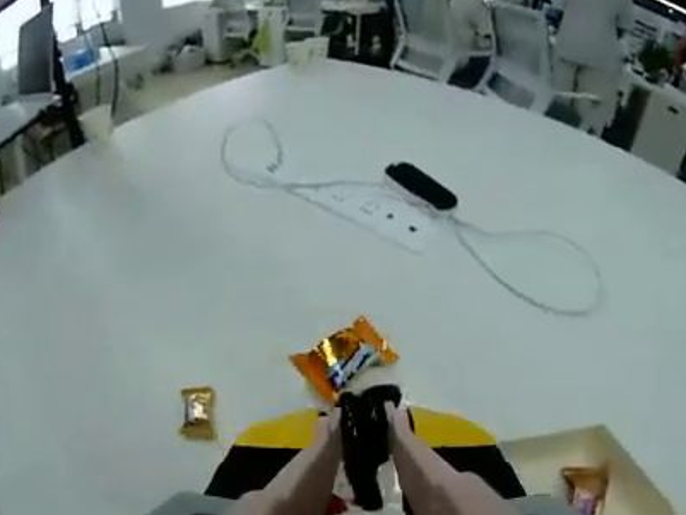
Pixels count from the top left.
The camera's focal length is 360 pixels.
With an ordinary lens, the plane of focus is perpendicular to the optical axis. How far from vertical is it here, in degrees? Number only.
44

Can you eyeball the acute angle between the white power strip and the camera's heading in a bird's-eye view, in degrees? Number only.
53

